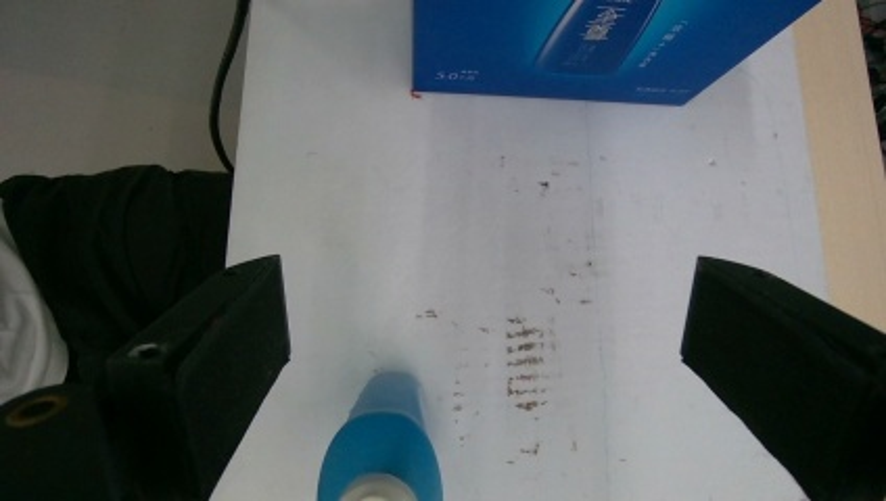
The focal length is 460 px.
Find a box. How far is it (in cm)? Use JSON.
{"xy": [632, 51], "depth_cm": 32.5}
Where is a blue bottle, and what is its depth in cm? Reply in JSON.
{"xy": [379, 462], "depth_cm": 17.7}
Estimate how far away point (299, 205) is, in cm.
36.9
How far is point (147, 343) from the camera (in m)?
0.06
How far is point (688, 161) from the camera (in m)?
0.40
